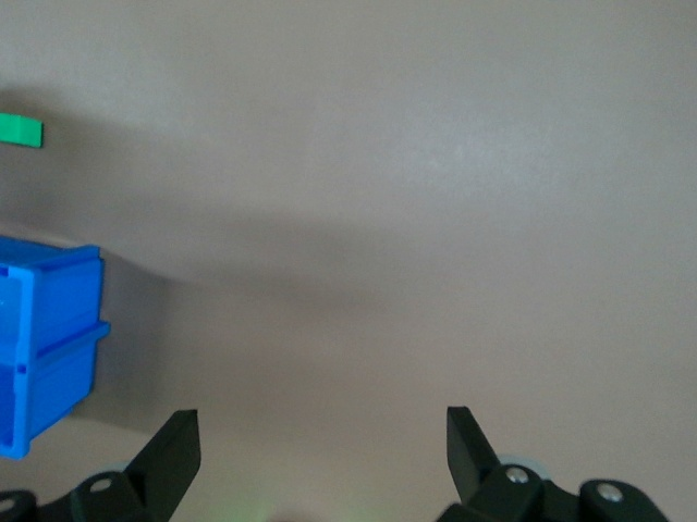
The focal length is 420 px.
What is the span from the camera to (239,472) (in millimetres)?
665

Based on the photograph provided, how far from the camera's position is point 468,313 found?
0.575m

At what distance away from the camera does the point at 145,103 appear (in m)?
0.574

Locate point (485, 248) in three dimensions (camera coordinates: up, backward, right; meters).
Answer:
(0.019, -0.556, 0.177)

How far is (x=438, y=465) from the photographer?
2.040 feet

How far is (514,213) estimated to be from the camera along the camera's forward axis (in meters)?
0.544

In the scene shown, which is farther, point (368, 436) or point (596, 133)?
point (368, 436)

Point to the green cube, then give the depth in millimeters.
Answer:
[20,131], 564 millimeters

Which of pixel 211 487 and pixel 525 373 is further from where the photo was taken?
pixel 211 487

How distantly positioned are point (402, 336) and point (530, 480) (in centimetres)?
49.4

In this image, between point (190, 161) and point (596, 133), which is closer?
point (596, 133)

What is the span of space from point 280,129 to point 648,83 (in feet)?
1.492

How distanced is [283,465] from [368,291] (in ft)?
1.024

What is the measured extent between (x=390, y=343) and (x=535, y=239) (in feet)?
0.783

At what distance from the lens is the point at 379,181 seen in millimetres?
557

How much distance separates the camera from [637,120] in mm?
507

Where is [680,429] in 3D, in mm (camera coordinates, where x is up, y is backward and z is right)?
(-227, -570, 448)

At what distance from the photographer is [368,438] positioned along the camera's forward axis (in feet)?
2.056
